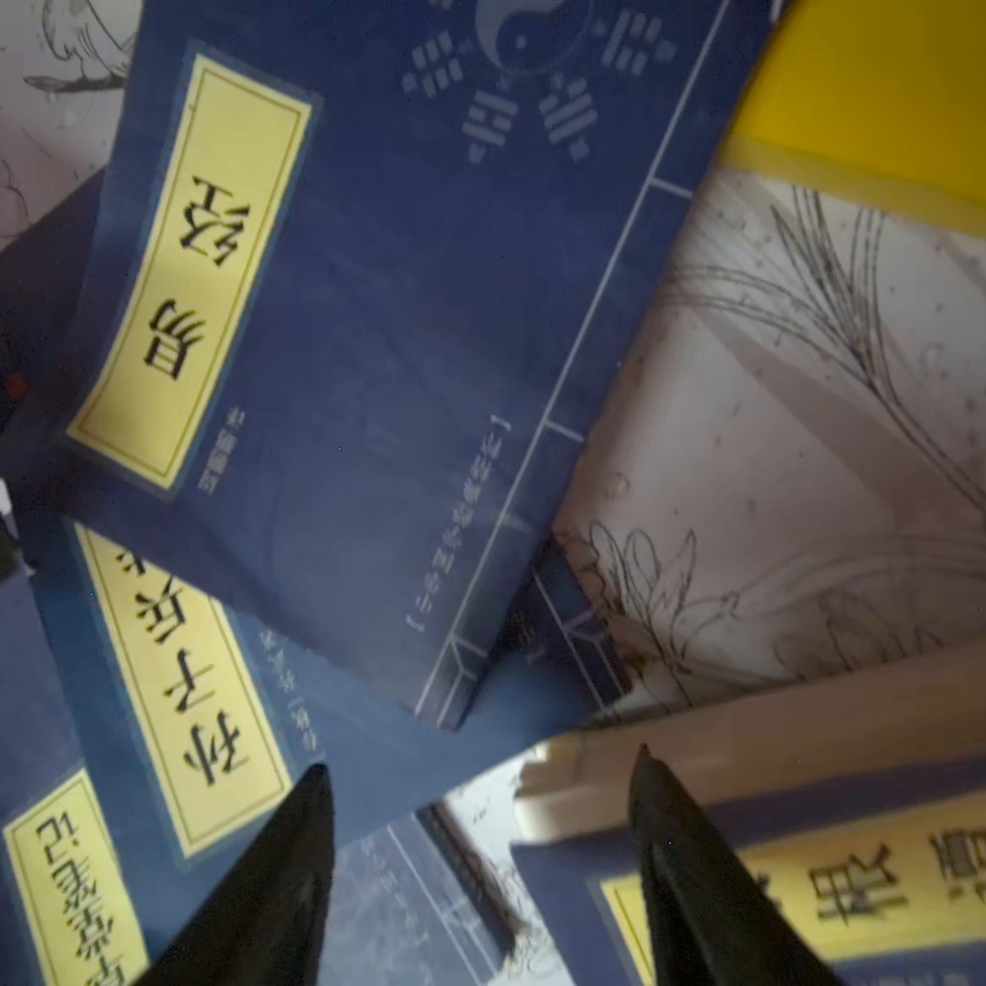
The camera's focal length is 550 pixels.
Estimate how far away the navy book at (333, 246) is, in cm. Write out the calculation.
True size ≈ 13.3 cm
Edge pixels: (114, 150), (614, 370)
Size in pixels = √((614 − 114)² + (370 − 150)²) = 546 px
Depth = focal length × true size / size in pixels = 550 × 13.3 / 546 = 13.4 cm
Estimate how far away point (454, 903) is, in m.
0.15
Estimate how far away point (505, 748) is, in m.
0.13
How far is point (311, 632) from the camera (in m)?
0.13
